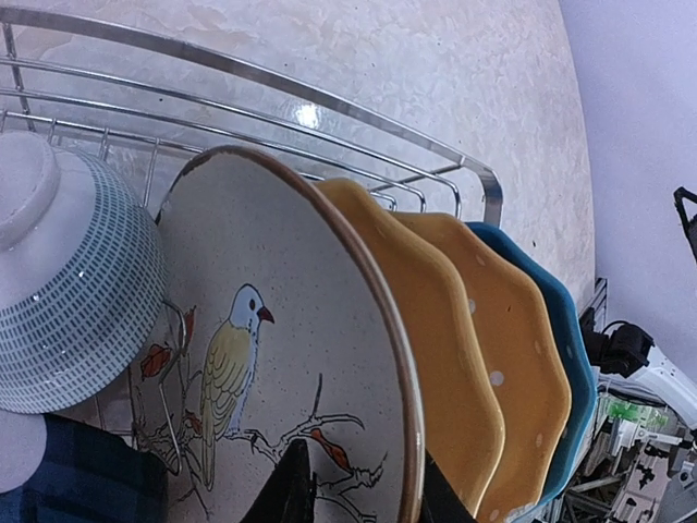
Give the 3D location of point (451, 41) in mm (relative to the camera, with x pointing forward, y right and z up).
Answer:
(353, 108, 234)

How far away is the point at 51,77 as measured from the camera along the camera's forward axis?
16.0cm

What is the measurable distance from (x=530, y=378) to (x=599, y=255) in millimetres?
765

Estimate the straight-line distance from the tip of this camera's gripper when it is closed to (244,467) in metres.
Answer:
0.040

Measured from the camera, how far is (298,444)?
88mm

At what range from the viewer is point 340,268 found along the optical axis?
0.274 ft

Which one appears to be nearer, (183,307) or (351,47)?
(183,307)

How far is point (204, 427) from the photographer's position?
126 millimetres

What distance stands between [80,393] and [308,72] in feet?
0.827

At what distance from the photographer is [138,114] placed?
19.7 centimetres

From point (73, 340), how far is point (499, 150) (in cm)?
44.3

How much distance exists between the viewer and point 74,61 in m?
0.166

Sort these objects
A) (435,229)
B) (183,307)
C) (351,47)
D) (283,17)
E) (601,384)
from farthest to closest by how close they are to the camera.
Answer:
1. (601,384)
2. (351,47)
3. (283,17)
4. (435,229)
5. (183,307)

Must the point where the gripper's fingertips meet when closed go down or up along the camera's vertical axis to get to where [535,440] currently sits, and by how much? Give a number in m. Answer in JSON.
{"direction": "down", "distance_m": 0.026}

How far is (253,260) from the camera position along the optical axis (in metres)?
0.109

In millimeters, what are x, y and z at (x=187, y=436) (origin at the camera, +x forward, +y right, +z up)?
(135, -65, -70)

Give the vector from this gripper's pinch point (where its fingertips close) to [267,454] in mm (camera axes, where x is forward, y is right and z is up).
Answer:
(6, -25, -5)

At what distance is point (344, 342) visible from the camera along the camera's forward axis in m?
0.083

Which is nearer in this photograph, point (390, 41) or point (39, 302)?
point (39, 302)

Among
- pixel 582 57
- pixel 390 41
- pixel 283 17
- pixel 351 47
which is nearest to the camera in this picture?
pixel 283 17

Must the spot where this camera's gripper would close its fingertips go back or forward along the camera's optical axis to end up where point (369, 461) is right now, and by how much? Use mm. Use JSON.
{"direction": "back", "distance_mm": 20}

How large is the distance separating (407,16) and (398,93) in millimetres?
86

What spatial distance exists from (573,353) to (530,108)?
0.423 meters

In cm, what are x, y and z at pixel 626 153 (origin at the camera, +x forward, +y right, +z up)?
(60.7, 55.0, 21.7)

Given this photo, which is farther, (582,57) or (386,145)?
(582,57)

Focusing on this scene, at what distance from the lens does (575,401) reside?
154mm

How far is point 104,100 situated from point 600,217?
33.96 inches
